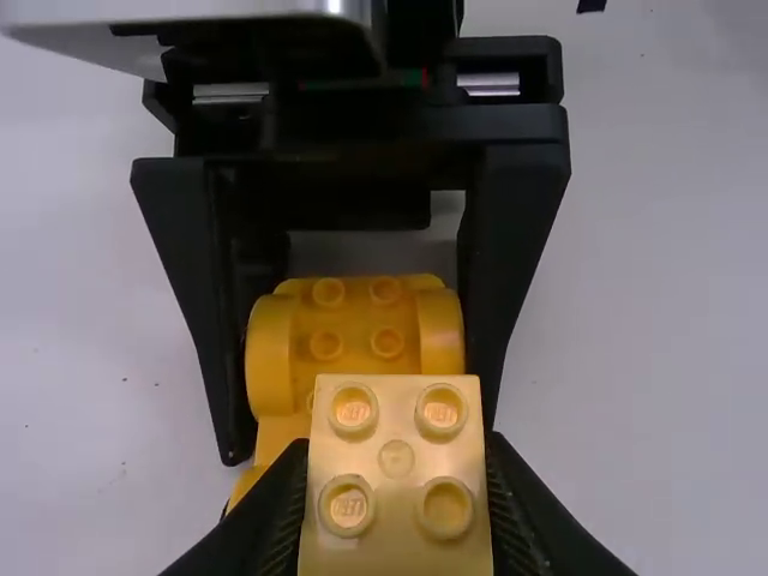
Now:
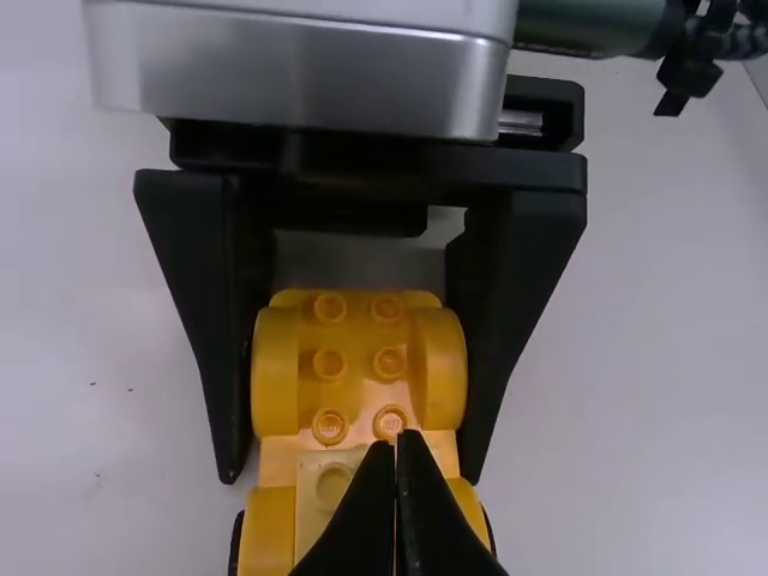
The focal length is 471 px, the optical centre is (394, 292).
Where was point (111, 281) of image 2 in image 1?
[150, 291]
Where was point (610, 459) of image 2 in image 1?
[660, 453]
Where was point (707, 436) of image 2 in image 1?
out of view
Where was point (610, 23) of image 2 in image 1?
moved
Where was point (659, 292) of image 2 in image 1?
[710, 273]
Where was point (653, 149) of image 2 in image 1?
[694, 129]
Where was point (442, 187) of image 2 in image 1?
[423, 154]
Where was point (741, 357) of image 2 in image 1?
out of view
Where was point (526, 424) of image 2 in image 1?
[559, 415]
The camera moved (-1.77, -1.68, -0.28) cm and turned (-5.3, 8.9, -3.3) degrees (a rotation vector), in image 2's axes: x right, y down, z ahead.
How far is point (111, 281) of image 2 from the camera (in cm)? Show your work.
Same point in image 1: (150, 291)
Lens distortion: small
Corrected for the turn = (150, 291) rotated by (5.3, -8.9, 3.3) degrees = (48, 227)
Disparity in x = 48 - 111 = -63 px
Pixels from centre = 48 - 394 = -346 px
Depth = (focal length * move right - pixels from centre * move ahead) / disparity = (471 * (-1.77) - (-346) * (-0.28)) / (-63) = (-833.67 - 96.88) / (-63) = -930.55 / (-63) = 14.8 cm
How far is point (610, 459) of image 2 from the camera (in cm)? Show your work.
Same point in image 1: (660, 453)
Lens distortion: small
Corrected for the turn = (660, 453) rotated by (5.3, -8.9, 3.3) degrees = (558, 408)
Disparity in x = 558 - 610 = -52 px
Pixels from centre = 558 - 394 = 164 px
Depth = (focal length * move right - pixels from centre * move ahead) / disparity = (471 * (-1.77) - 164 * (-0.28)) / (-52) = (-833.67 - (-45.92)) / (-52) = -787.75 / (-52) = 15.1 cm
